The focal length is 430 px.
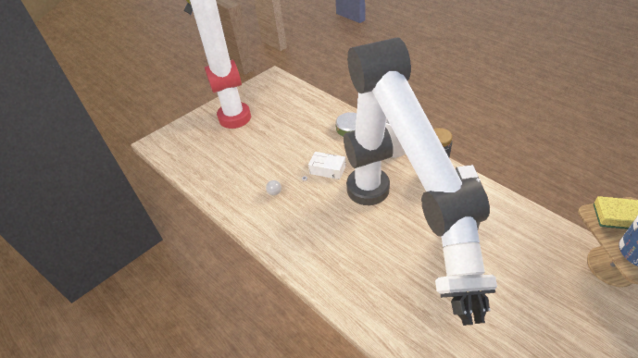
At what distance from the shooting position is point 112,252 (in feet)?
6.59

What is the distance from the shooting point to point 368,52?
736mm

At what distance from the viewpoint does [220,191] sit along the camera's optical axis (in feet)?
3.76

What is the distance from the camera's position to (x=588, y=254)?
0.90 m

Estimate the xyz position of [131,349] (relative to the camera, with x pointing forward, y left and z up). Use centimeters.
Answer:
(182.1, 75.6, -68.9)

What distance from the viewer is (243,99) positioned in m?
1.42

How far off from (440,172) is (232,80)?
71.4cm

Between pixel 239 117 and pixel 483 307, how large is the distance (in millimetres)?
884

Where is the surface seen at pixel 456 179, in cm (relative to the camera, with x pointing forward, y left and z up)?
(73.3, -24.1, -0.1)

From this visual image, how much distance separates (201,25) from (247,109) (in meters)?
0.31

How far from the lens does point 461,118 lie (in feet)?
8.65

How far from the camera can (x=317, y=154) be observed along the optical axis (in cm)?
115.8

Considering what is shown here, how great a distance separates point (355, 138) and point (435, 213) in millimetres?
289

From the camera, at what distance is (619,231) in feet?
2.66

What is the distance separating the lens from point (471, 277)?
0.70m

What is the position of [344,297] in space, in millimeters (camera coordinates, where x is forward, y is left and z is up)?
(901, -54, -248)

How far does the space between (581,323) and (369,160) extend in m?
0.54
